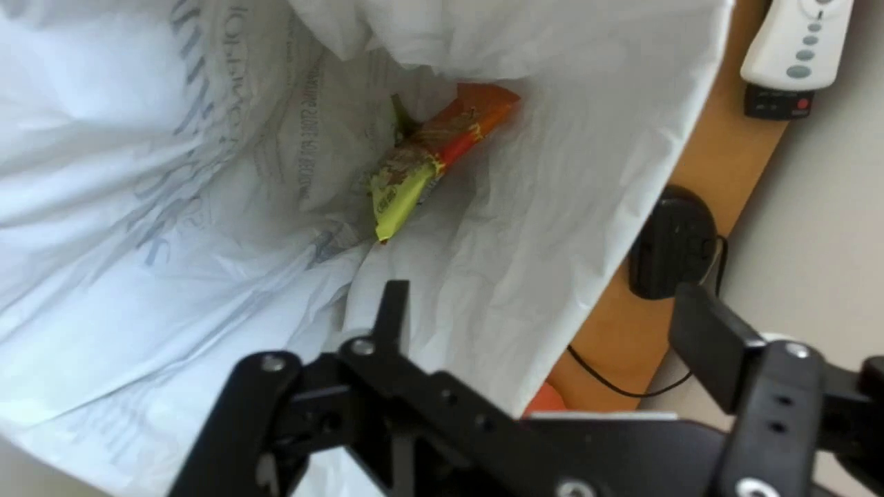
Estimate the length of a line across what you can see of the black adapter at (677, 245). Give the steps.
Real size ≈ 9.7 cm
Endpoints: (648, 300), (703, 200)
Size in pixels = √((703 - 648)² + (300 - 200)²) = 114 px
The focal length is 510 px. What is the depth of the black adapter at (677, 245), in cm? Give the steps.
Distance from the camera = focal length × real size / size in pixels = 510 × 9.7 / 114 = 43.4 cm
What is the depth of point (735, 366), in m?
0.128
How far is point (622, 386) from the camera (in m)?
0.523
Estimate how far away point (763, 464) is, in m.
0.074
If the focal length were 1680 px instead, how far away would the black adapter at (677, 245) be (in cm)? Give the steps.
Distance from the camera = focal length × real size / size in pixels = 1680 × 9.7 / 114 = 142.9 cm
